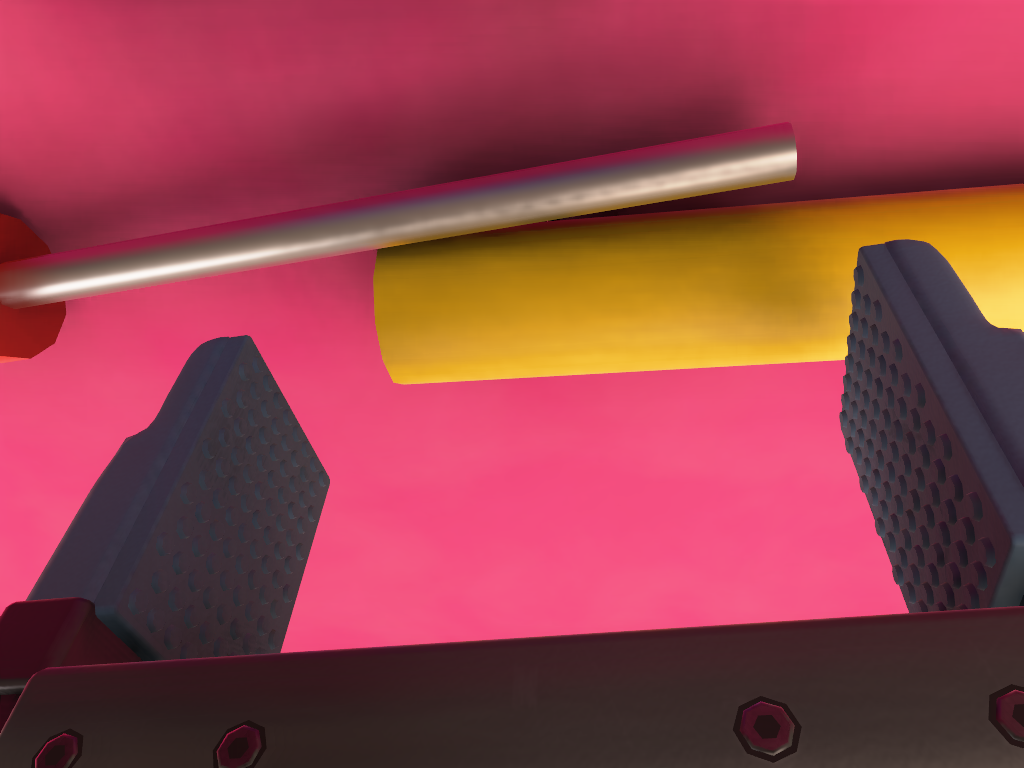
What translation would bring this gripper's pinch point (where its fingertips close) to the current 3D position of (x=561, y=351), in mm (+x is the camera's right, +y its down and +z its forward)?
(2, -6, 17)

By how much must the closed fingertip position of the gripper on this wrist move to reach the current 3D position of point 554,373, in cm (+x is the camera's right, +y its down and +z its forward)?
(0.1, -0.2, 2.3)

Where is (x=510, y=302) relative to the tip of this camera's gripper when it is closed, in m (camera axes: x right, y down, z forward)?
(-0.007, -0.015, 0.013)

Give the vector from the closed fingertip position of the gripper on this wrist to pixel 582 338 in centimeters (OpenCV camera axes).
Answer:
(0.6, -0.8, 1.5)

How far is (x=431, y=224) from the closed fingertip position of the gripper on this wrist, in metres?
0.04

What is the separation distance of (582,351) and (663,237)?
0.03 meters

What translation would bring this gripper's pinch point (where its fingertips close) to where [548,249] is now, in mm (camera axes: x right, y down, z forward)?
(0, -25, 15)

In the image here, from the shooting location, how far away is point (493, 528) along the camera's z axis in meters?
0.24

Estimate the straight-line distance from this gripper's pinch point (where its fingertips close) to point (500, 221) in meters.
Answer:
0.03

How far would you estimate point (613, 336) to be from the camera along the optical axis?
0.476 ft

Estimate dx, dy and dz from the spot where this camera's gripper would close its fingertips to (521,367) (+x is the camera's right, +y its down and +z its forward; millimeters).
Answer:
(-5, -3, 21)

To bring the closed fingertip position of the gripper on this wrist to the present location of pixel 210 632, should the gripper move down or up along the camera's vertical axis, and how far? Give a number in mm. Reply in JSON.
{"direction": "down", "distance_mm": 35}

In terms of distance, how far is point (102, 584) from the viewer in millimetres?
92

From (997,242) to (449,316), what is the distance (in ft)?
0.32

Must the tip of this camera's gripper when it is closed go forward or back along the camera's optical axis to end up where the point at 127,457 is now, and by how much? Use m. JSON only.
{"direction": "back", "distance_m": 0.023}

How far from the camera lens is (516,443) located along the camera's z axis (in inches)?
8.35

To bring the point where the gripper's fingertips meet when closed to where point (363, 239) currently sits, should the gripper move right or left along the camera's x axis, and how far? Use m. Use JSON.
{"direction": "left", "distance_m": 0.035}

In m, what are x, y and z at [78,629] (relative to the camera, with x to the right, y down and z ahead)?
(-0.049, 0.028, 0.087)

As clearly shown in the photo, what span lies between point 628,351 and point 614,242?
0.82 inches

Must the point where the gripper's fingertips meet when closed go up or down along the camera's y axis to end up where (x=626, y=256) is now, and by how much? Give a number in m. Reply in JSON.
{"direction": "up", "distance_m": 0.023}
